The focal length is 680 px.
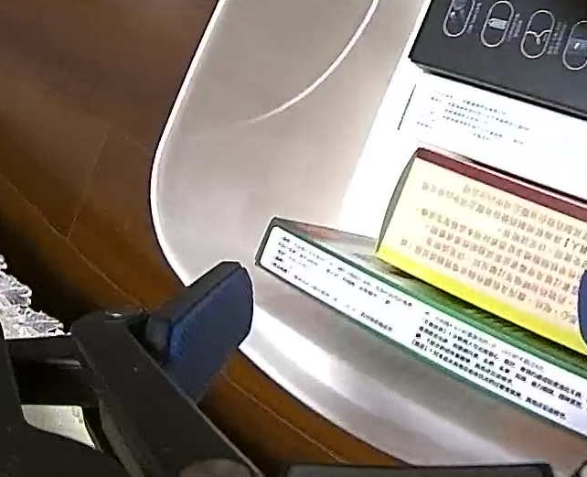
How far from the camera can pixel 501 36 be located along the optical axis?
0.745ft

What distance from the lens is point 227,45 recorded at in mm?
280

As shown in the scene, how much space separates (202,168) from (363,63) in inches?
4.01

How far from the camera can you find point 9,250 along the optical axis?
2.842 feet

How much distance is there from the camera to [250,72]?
29.4 centimetres

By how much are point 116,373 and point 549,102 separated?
0.179m

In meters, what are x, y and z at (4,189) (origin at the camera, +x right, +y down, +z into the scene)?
(-0.408, -0.053, 0.899)

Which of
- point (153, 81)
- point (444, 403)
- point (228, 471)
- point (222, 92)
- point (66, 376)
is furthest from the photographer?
point (153, 81)

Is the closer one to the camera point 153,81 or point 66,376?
point 66,376

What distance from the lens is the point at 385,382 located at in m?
0.212

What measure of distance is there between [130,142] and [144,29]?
0.131 metres

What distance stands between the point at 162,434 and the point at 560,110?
0.611ft

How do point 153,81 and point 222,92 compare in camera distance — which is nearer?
point 222,92

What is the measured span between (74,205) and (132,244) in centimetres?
12.5

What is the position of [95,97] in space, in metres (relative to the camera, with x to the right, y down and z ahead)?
(-0.241, -0.159, 0.784)

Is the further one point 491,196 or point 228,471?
point 491,196

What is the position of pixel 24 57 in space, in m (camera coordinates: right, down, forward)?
(-0.403, -0.245, 0.924)

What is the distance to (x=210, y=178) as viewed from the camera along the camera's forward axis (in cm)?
29.4

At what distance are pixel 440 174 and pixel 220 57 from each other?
4.37 inches

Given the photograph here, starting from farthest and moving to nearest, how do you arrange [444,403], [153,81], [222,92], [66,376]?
1. [153,81]
2. [222,92]
3. [444,403]
4. [66,376]

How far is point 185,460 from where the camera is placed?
70 millimetres

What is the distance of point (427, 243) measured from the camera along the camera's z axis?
0.226 metres

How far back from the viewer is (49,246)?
80.4 cm
